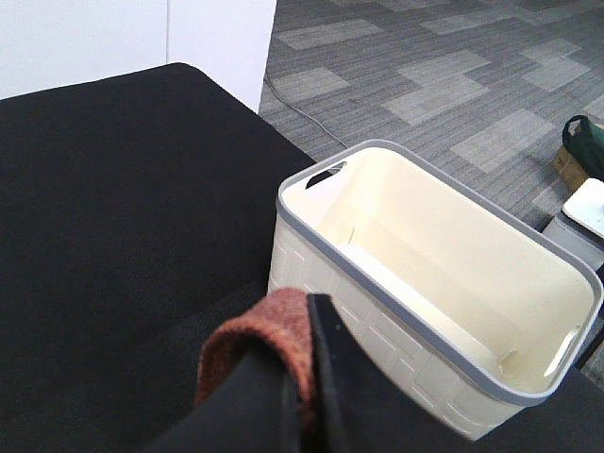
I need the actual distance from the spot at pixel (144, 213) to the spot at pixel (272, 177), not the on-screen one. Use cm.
26
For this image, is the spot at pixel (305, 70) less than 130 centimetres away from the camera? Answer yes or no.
no
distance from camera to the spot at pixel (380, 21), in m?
3.94
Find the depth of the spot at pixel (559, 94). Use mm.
3500
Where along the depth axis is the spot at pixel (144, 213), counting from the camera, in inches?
30
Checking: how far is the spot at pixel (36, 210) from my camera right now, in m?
0.73
